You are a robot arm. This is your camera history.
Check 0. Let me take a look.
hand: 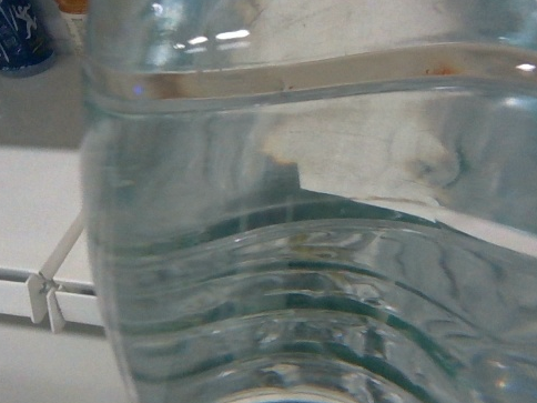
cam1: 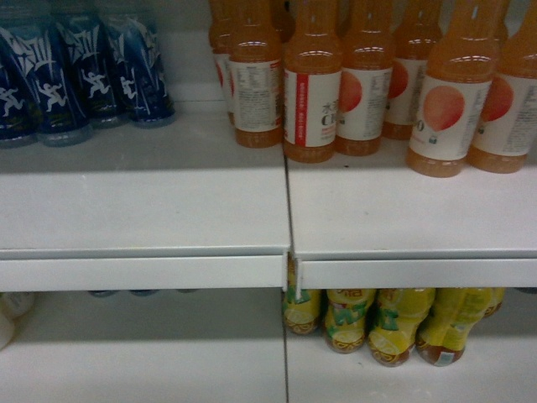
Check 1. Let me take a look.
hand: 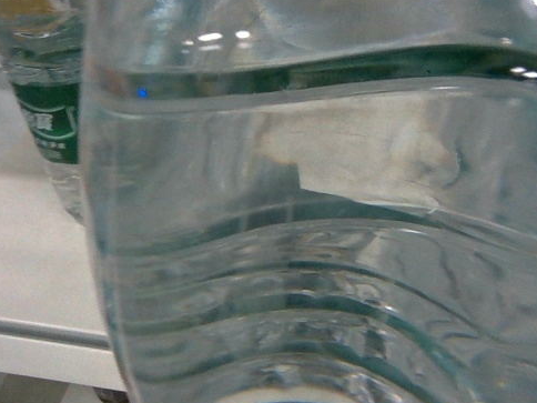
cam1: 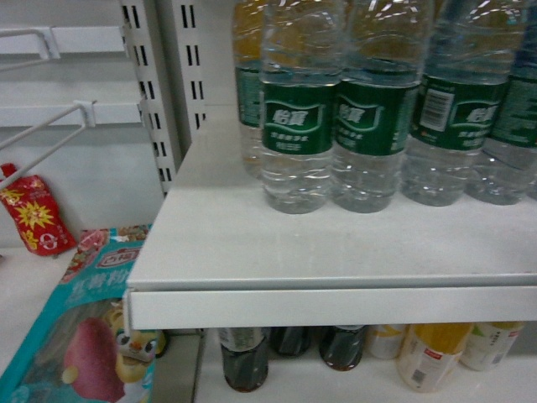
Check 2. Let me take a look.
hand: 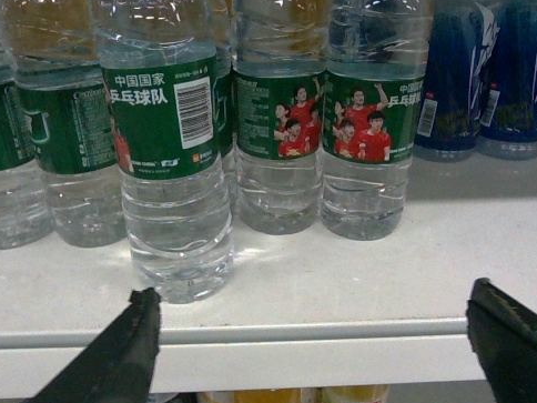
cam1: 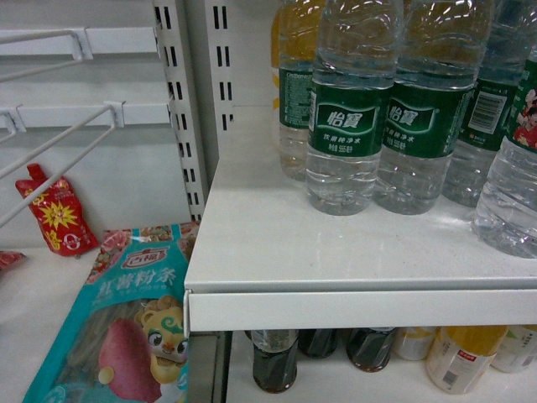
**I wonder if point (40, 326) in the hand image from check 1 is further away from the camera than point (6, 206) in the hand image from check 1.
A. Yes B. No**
B

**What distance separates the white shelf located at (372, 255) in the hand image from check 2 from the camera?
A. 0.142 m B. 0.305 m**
B

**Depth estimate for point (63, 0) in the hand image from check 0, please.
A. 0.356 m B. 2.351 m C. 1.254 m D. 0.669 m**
A

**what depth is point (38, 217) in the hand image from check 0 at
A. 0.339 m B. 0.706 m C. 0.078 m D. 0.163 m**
A

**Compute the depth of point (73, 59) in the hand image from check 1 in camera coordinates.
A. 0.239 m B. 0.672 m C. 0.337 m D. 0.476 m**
A

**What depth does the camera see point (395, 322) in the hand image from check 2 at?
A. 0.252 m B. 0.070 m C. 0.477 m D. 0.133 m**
A

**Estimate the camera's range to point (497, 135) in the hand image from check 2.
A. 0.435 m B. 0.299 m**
A

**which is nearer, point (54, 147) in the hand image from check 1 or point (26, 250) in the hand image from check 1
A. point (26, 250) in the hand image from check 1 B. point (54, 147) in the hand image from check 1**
B

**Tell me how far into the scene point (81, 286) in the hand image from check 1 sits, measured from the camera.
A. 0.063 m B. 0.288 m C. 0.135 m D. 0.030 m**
B

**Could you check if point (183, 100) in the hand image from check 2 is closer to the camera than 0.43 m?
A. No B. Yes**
B

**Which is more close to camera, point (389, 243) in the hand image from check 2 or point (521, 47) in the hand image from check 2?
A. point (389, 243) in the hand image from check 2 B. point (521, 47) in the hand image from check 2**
A

